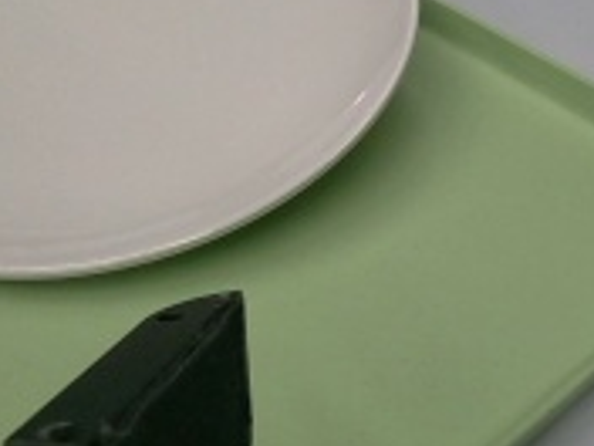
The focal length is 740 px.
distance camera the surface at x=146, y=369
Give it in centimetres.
7.9 cm
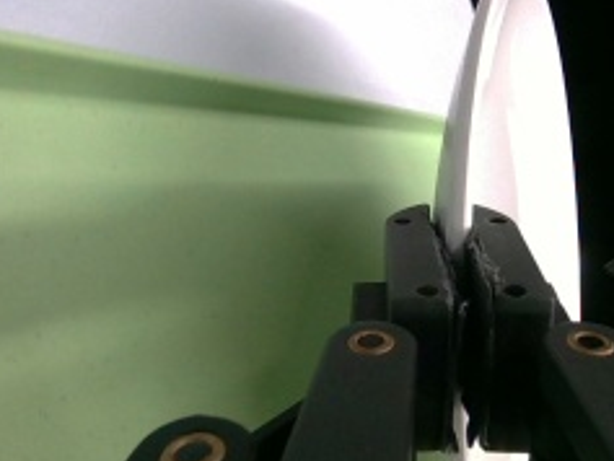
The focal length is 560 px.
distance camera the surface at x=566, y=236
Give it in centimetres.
24.1 cm
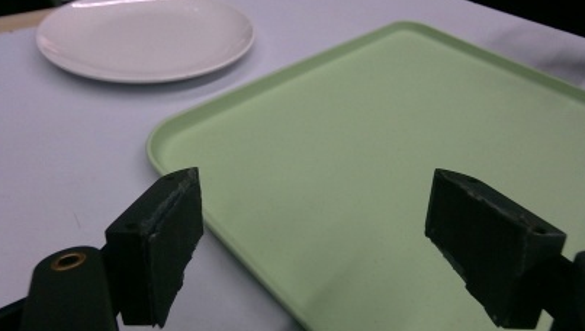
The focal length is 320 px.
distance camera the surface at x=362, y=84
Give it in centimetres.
31.1 cm
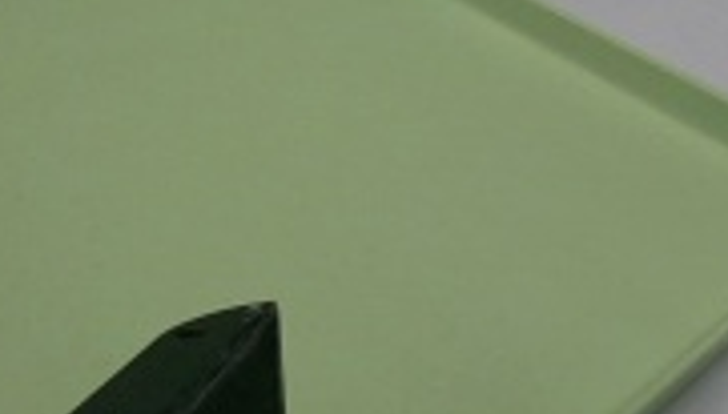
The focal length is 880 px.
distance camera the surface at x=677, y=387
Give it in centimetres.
18.3 cm
